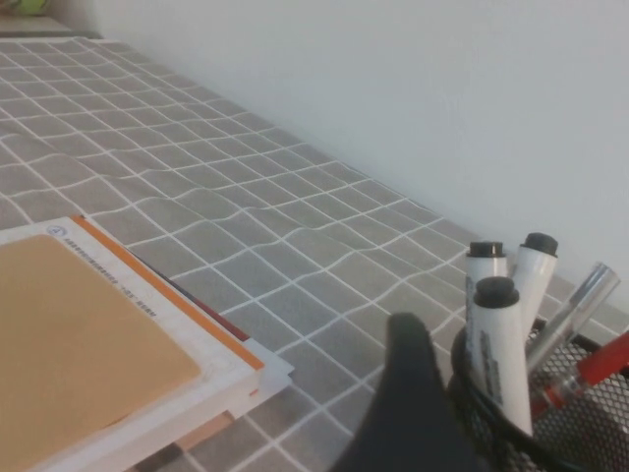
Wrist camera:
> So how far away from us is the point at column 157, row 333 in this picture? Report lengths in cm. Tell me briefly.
Approximately 32.3 cm.
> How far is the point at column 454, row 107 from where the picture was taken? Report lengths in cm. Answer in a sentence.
The camera is 59.3 cm from the point at column 454, row 107.
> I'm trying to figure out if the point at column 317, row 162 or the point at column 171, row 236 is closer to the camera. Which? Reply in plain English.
The point at column 171, row 236, by the look of it.
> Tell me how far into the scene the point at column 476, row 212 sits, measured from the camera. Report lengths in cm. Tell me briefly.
60.9 cm.
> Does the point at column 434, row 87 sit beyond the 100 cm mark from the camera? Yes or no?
No
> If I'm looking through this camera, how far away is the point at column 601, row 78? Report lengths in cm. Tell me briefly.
About 49.7 cm from the camera.
